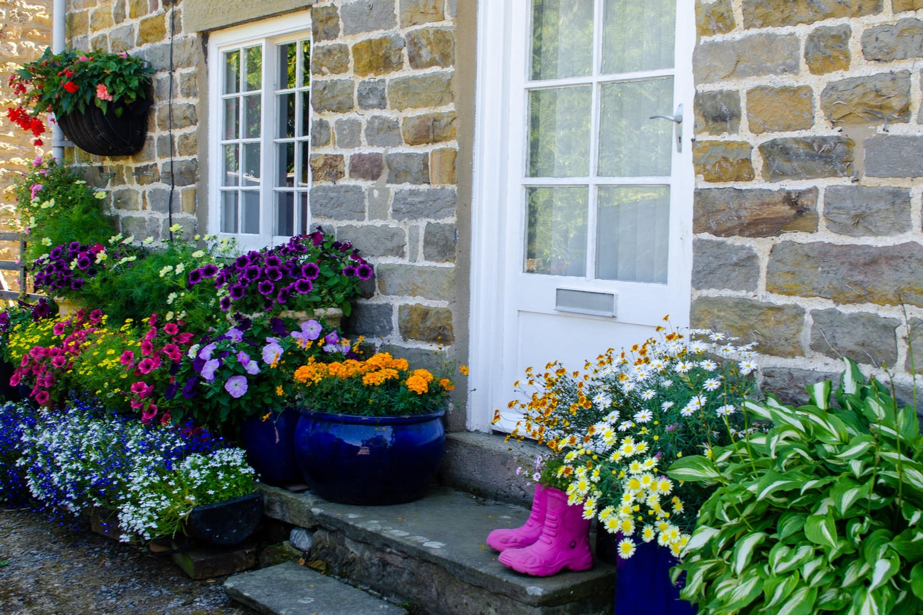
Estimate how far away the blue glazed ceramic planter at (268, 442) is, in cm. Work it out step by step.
Edges: (272, 413), (272, 485)
Real size ≈ 32.8 cm
Size in pixels = 485 - 413 = 72 px
Focal length ≈ 890 px
Depth = focal length · real size / size in pixels = 890 · 32.8 / 72 = 405.4 cm
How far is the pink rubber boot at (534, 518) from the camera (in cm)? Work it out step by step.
Edges: (546, 487), (490, 547)
Real size ≈ 28.3 cm
Size in pixels = √((546 - 490)² + (547 - 487)²) = 82 px
Depth = focal length · real size / size in pixels = 890 · 28.3 / 82 = 307.2 cm
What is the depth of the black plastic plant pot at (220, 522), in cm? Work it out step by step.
Edges: (187, 532), (263, 513)
Real size ≈ 33.4 cm
Size in pixels = √((263 - 187)² + (532 - 513)²) = 78 px
Depth = focal length · real size / size in pixels = 890 · 33.4 / 78 = 381.1 cm
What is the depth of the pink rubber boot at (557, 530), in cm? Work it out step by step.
Edges: (498, 555), (592, 555)
Real size ≈ 31.1 cm
Size in pixels = 592 - 498 = 94 px
Depth = focal length · real size / size in pixels = 890 · 31.1 / 94 = 294.5 cm
